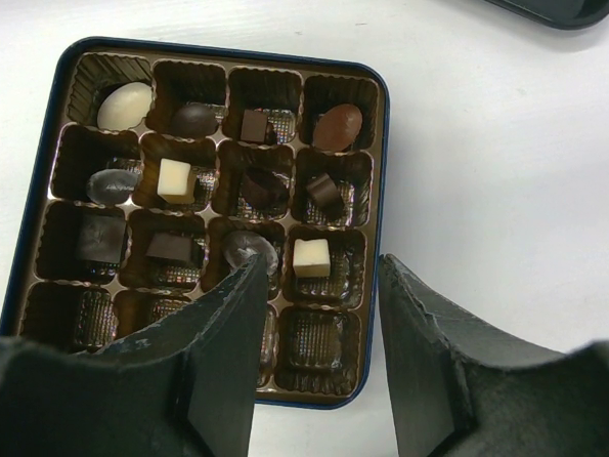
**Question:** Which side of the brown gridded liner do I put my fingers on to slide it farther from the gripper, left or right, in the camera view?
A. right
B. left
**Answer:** A

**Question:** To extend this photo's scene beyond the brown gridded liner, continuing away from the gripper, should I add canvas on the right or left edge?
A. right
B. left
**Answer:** B

